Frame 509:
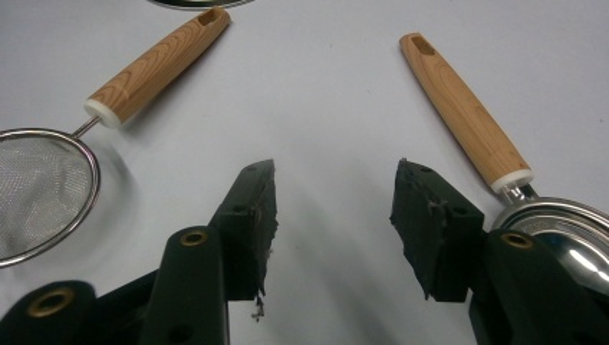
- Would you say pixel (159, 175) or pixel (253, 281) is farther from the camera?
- pixel (159, 175)
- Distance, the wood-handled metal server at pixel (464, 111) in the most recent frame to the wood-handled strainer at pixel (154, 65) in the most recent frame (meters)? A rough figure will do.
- 0.18 m
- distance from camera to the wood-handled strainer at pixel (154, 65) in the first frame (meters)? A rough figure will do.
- 0.18 m
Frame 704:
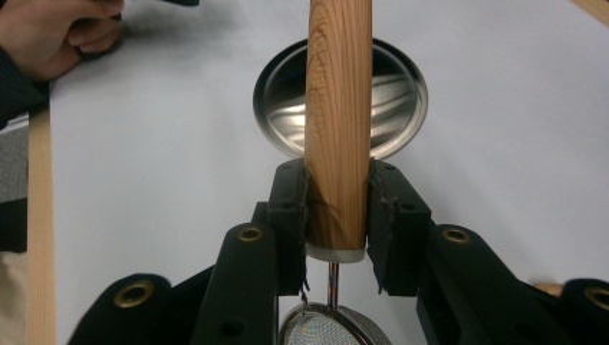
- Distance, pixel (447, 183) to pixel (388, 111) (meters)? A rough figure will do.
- 0.07 m
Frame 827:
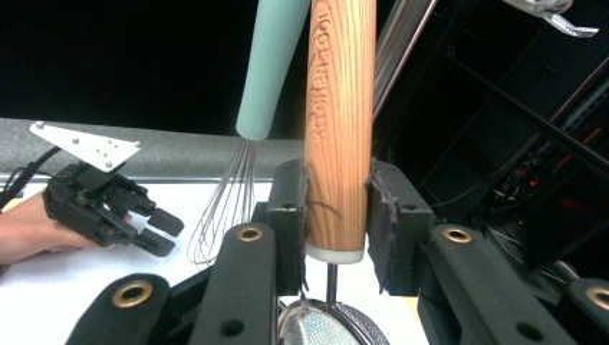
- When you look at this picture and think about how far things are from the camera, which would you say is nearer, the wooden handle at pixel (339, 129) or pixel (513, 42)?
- the wooden handle at pixel (339, 129)
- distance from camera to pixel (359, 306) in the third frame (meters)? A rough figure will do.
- 0.45 m
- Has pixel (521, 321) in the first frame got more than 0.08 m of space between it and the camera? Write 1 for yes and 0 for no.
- 0
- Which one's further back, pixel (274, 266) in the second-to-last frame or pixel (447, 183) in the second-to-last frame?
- pixel (447, 183) in the second-to-last frame
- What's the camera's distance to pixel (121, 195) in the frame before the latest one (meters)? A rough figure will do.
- 0.24 m
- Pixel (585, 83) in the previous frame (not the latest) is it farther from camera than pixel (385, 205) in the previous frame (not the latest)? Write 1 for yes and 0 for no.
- 1
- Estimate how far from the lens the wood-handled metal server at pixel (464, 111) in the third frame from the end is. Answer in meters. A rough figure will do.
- 0.17 m
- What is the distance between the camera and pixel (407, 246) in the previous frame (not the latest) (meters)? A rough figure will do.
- 0.08 m
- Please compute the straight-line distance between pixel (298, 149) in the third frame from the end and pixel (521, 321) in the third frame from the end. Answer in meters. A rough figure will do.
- 0.14 m
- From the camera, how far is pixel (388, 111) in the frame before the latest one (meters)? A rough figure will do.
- 0.25 m
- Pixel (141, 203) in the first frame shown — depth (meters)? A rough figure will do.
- 0.17 m
